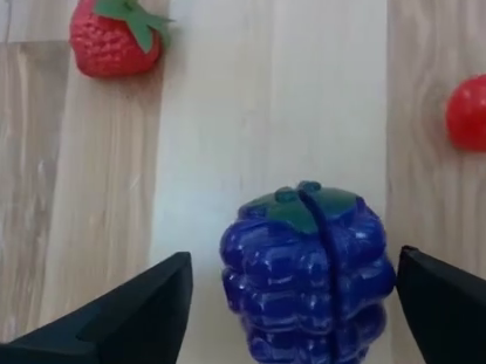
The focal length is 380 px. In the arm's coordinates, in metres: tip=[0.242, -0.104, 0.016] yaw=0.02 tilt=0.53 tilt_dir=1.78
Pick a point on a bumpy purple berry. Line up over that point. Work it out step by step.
Bumpy purple berry: at (306, 286)
Where the gripper would land: (291, 266)
Offset right in the image ≈ 0.004 m
Offset up in the image ≈ -0.005 m
Image right, in the arm's axes = (cos(yaw), sin(yaw)) = (cos(0.02), sin(0.02)) = (1.000, 0.020)
Image up, in the arm's axes = (-sin(yaw), cos(yaw)) = (-0.020, 1.000)
Move = offset right × image right + offset up × image up = 0.004 × (1.000, 0.020) + (-0.005) × (-0.020, 1.000) = (0.004, -0.005) m
Goal = tip + move = (0.242, -0.104) + (0.004, -0.005) = (0.246, -0.109) m
Length of the move = √(0.004² + (-0.005)²) = 0.006 m
Lined up before the move (within 0.02 m)? 0.006 < 0.02, so yes
